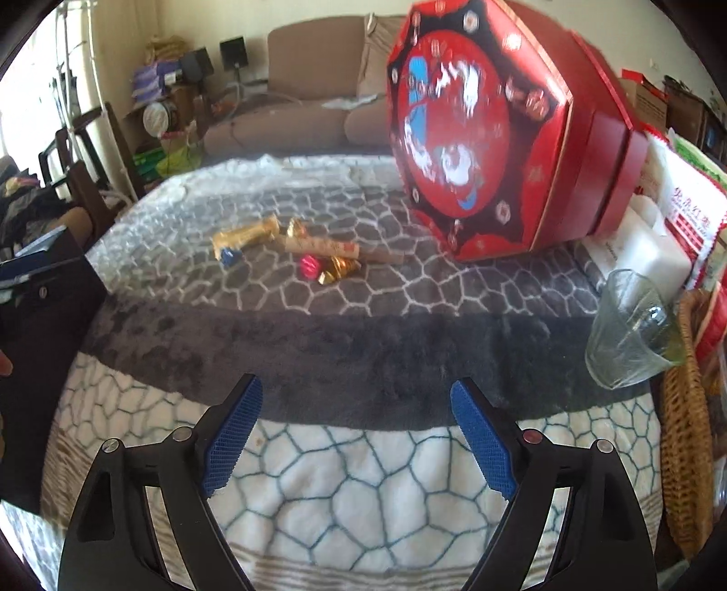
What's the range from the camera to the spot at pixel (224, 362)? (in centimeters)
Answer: 20.4cm
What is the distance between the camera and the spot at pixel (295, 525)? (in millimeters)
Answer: 124mm
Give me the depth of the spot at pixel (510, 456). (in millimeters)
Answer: 63mm
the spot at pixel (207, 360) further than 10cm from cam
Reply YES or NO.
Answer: YES
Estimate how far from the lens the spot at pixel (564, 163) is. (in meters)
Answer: 0.114m
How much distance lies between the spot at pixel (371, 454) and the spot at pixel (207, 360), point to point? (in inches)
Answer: 5.9in
